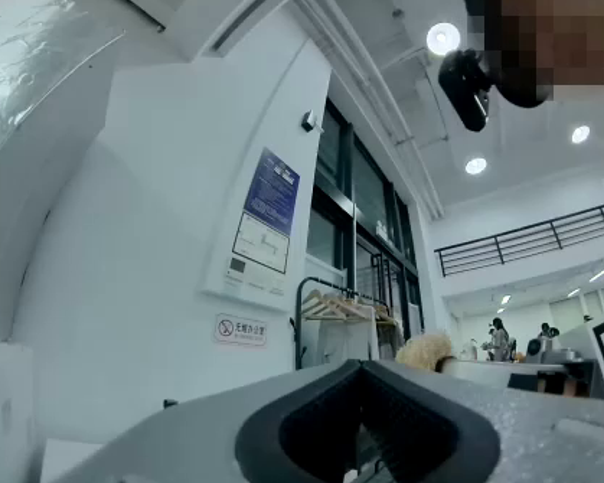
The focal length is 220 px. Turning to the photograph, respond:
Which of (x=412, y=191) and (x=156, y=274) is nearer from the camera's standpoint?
(x=156, y=274)

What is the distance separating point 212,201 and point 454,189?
625.5 centimetres

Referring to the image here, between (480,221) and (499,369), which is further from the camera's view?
(480,221)

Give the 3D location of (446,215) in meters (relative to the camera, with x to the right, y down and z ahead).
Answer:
(3.964, -0.793, 5.190)

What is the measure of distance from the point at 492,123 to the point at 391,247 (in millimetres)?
3898

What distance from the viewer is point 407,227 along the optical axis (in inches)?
182.11

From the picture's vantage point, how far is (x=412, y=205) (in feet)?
16.089

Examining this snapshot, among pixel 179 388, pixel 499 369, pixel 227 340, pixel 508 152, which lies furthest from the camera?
pixel 508 152

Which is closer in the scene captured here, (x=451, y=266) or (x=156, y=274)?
(x=156, y=274)

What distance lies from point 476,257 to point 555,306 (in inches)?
126.40

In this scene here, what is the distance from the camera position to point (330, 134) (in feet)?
9.908

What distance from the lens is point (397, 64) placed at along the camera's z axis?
2.976 metres

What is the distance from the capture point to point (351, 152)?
2980 mm

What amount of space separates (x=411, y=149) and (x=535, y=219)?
3645 millimetres

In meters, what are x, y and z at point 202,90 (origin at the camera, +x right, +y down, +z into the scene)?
(-0.556, -0.785, 1.033)

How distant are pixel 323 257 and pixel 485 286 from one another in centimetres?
441.3

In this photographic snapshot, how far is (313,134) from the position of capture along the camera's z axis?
1.725m

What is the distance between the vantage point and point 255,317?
0.964 metres

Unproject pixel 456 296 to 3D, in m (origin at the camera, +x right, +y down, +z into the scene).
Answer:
(3.708, 1.344, 4.328)

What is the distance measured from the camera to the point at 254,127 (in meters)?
1.272

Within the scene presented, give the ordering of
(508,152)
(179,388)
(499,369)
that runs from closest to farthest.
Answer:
(499,369) < (179,388) < (508,152)

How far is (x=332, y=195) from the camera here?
221.1 centimetres

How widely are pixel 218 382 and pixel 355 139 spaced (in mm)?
3886
